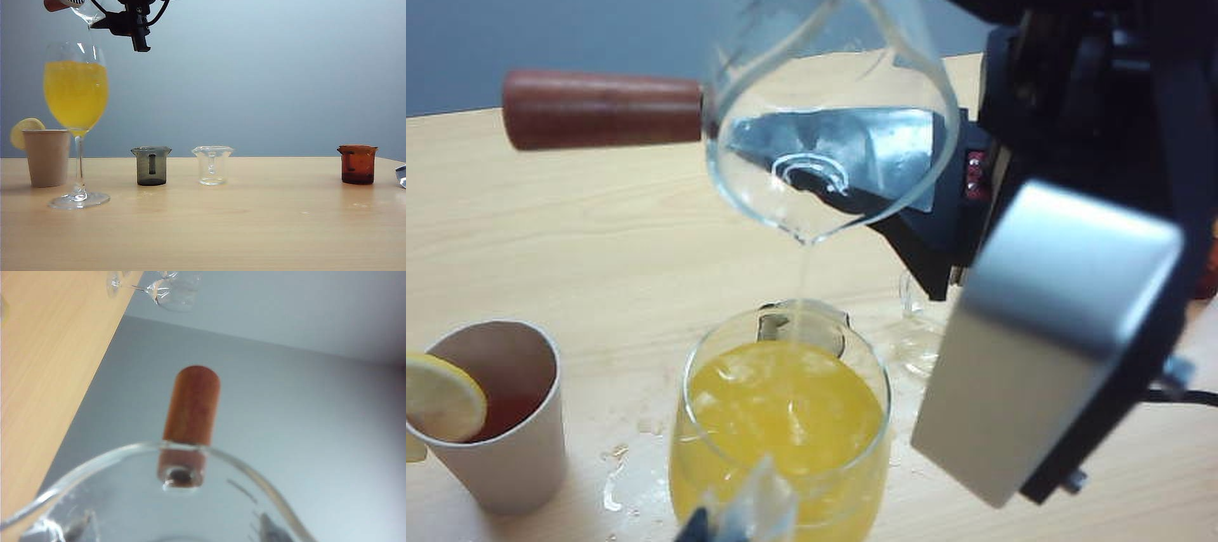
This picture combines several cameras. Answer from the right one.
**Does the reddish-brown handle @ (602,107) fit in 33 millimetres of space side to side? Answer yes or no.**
Yes

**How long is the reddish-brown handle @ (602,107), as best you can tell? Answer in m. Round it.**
~0.04 metres

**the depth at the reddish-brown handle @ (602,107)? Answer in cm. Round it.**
~15 centimetres

